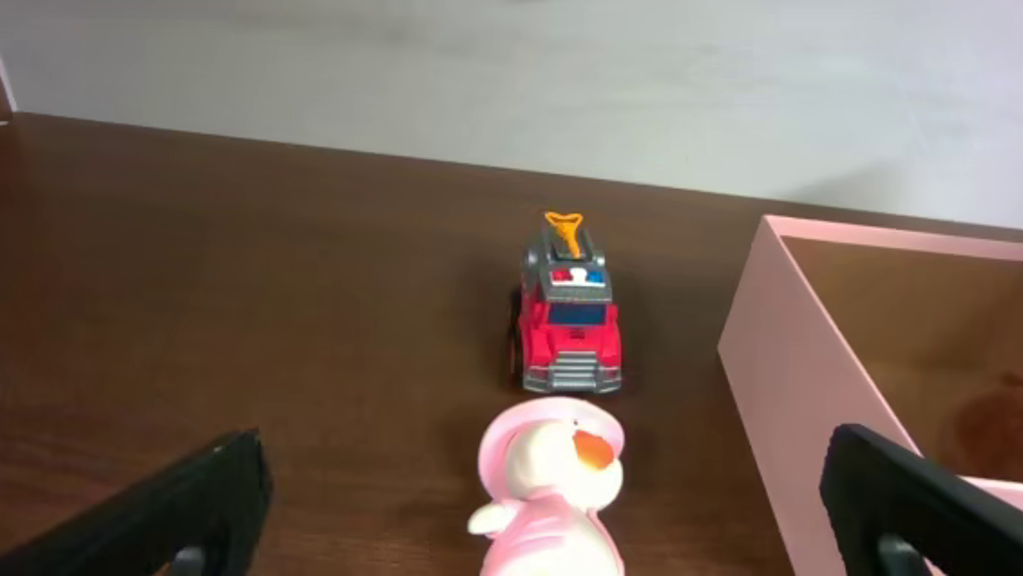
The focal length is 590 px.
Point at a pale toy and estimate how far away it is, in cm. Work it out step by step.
Location: (554, 439)
Edge pixels: (486, 486), (620, 486)
Size in pixels = 620 - 486 = 134 px
Actual size ~ 5.8 cm
Depth = focal length * actual size / size in pixels = 590 * 5.8 / 134 = 25.5 cm
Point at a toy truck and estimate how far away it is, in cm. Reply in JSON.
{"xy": [562, 337], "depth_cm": 31.8}
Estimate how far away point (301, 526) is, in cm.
25.8
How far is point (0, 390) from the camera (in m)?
0.305
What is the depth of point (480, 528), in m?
0.236
